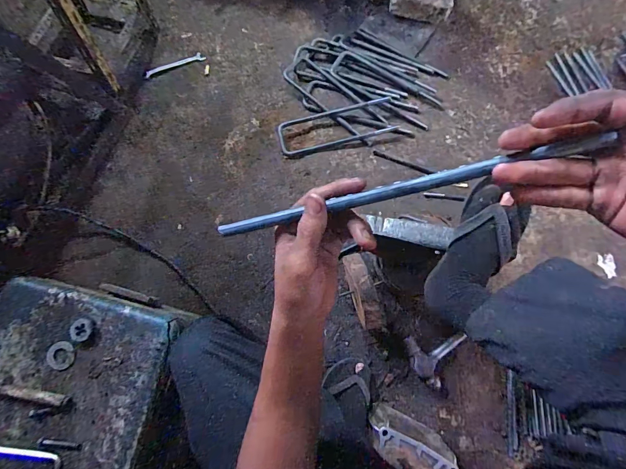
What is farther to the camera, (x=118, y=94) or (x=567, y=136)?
(x=118, y=94)

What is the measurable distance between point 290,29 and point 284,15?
84 millimetres

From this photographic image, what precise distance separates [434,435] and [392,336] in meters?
0.245

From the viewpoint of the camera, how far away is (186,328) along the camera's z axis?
606 millimetres

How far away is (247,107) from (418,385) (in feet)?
3.159

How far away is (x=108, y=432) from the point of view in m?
0.564

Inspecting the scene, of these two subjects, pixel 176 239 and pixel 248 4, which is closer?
pixel 176 239

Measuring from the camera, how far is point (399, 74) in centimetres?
114.2

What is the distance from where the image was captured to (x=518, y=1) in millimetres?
1244

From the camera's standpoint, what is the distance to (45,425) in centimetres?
56.5

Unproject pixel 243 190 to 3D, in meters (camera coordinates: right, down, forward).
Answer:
(-0.213, -0.134, 1.073)

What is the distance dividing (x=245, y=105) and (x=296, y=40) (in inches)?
11.91

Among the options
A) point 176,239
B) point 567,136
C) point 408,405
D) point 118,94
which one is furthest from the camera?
point 118,94

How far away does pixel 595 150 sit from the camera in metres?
0.236

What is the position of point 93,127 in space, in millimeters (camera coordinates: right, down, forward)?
(-671, -328, 1079)

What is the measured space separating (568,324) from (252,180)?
0.872 m

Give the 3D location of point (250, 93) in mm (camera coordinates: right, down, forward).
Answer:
(-207, -467, 1159)

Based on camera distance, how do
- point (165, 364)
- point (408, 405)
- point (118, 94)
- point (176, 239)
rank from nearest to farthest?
1. point (165, 364)
2. point (408, 405)
3. point (176, 239)
4. point (118, 94)

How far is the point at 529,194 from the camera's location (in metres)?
0.247

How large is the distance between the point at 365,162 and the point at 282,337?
32.72 inches

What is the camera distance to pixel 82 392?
0.582 metres

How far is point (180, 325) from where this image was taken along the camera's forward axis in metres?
0.601
